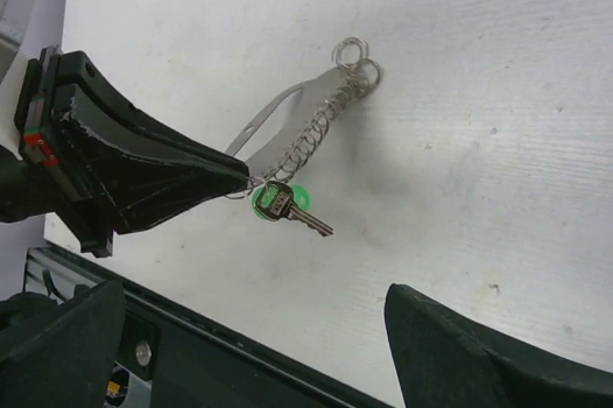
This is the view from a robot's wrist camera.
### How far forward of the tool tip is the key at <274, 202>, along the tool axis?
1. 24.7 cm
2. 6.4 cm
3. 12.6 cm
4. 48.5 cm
3

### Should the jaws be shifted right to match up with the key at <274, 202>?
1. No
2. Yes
2

